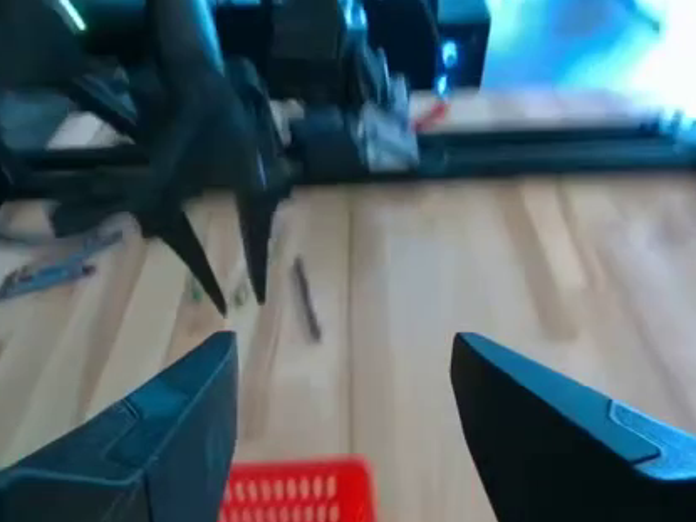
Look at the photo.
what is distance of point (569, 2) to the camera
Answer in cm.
319.0 cm

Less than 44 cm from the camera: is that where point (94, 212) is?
Yes

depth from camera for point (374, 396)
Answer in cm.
37.3 cm

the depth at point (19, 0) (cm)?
21.0 cm

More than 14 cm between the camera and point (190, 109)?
Yes

